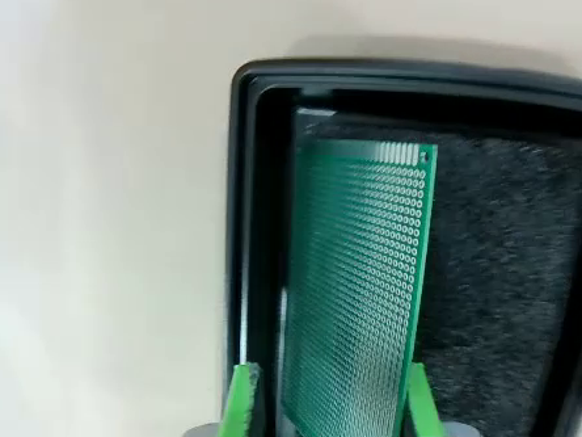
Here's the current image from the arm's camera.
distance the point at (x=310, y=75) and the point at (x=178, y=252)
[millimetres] 105 millimeters
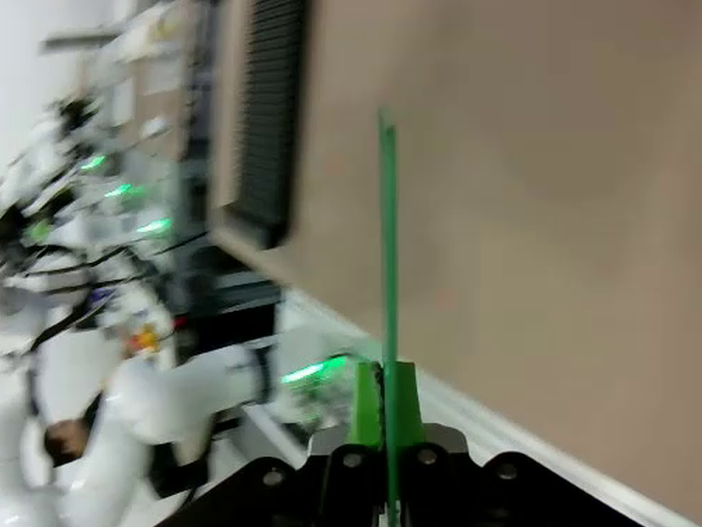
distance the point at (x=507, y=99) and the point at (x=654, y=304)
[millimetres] 212 millimeters
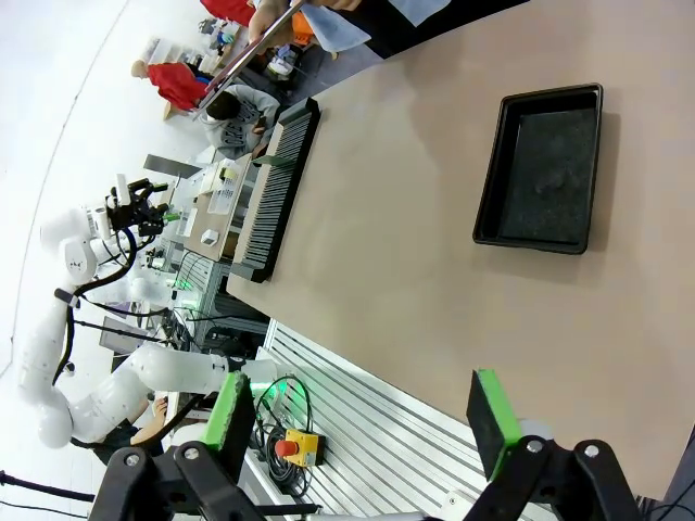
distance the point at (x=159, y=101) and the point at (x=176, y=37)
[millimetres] 897 millimeters
